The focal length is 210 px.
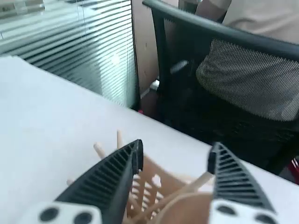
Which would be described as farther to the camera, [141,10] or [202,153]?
[141,10]

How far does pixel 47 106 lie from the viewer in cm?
45.3

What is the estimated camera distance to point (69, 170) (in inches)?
13.83

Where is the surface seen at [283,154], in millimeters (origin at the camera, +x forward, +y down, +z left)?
(613, 122, -374)

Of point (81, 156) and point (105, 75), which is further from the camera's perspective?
point (105, 75)

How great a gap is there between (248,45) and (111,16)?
0.721m

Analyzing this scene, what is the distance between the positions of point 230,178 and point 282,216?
32.4 cm

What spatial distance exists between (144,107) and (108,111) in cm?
79.6

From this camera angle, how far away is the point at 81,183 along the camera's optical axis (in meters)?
0.090

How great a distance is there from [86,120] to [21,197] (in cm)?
17.5

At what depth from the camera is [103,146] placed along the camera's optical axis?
394 mm

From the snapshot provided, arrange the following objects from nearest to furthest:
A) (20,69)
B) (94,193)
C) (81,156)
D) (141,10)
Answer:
(94,193) < (81,156) < (20,69) < (141,10)

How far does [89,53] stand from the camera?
929mm

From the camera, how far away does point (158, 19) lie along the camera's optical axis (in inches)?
19.61

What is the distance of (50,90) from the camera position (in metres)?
0.491

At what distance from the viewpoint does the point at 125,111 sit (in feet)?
1.536

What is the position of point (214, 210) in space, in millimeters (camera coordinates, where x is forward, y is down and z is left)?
(72, 34, -20)
